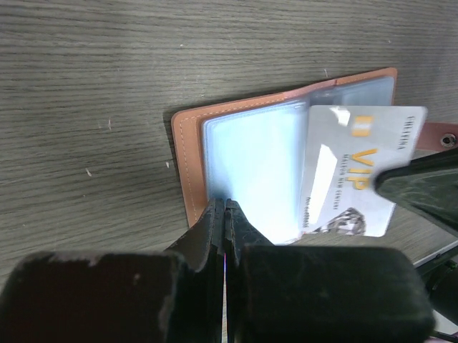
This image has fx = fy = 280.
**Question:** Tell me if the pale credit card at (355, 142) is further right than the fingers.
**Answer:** Yes.

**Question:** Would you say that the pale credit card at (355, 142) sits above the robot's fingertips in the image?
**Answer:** Yes.

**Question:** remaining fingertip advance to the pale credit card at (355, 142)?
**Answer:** 2.7 centimetres.

